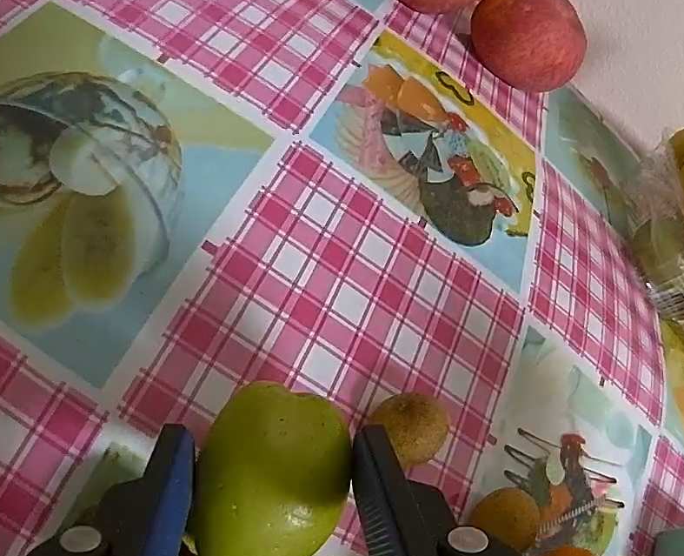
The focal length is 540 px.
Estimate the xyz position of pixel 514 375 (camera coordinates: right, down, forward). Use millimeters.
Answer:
(73, 40, 213)

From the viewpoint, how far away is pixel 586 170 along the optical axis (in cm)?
33.7

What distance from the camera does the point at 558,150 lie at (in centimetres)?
32.7

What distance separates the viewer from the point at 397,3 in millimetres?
304

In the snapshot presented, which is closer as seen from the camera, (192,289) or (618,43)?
(192,289)

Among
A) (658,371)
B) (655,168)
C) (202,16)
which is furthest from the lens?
(655,168)

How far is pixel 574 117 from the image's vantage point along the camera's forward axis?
0.365 metres

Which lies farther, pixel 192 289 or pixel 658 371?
pixel 658 371

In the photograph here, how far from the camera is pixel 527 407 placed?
21.1 cm

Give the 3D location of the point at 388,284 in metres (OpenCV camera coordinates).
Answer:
(0.017, 0.003, 0.197)

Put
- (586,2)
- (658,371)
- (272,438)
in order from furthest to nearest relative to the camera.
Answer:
(586,2) > (658,371) > (272,438)

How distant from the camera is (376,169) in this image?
217 millimetres

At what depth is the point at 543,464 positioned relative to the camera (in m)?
0.206

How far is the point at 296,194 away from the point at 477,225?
8.9cm

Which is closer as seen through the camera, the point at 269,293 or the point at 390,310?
the point at 269,293

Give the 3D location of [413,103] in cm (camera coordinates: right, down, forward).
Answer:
(3.6, -8.4, 24.9)

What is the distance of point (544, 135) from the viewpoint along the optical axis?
1.065ft

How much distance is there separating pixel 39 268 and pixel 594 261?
0.273 metres

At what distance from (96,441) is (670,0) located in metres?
0.449

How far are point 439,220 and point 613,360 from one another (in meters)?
0.124

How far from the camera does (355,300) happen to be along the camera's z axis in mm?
188

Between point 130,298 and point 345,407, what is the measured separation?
0.076 metres

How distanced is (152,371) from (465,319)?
0.406ft
